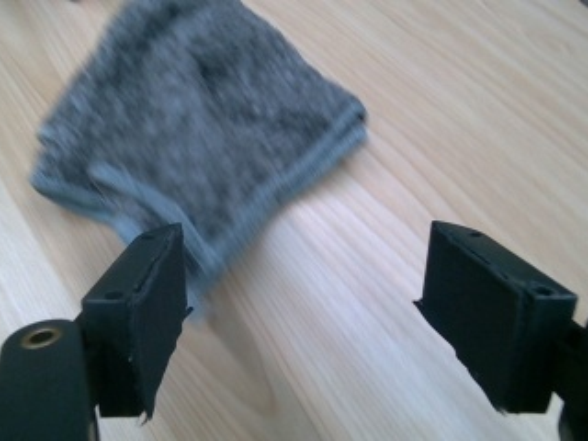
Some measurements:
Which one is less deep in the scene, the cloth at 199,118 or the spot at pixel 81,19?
The cloth at 199,118.

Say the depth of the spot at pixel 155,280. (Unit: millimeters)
~75 mm.

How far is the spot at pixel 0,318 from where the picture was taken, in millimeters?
~138 mm.

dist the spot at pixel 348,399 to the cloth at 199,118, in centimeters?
~13.7 cm.

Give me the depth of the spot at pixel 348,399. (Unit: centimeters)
~14.8 cm.

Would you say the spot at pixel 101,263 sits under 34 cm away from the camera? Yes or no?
Yes.

